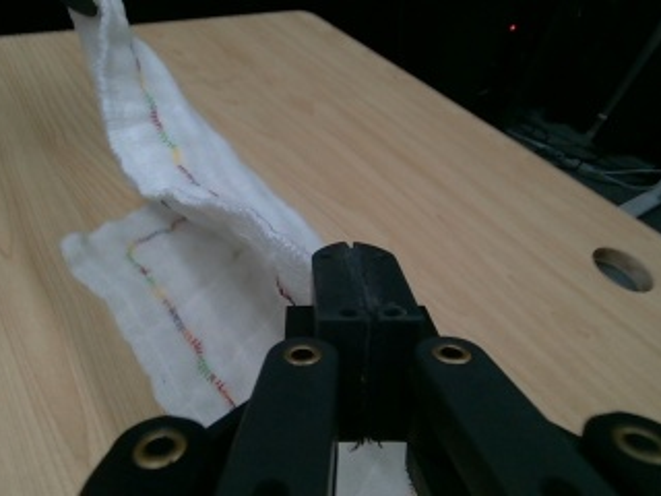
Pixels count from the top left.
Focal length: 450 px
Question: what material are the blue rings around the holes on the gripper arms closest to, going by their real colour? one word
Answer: Brass

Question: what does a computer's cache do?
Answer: It keeps frequently used data close at hand so it can be accessed faster.

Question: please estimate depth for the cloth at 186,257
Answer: 295 millimeters

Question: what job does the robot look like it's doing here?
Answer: Folding or unfolding a cloth

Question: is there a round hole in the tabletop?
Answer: Yes, on the right side

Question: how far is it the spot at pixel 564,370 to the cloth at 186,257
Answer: 255 millimeters

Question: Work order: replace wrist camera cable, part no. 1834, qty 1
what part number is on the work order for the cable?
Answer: The cable's part number is 1834.

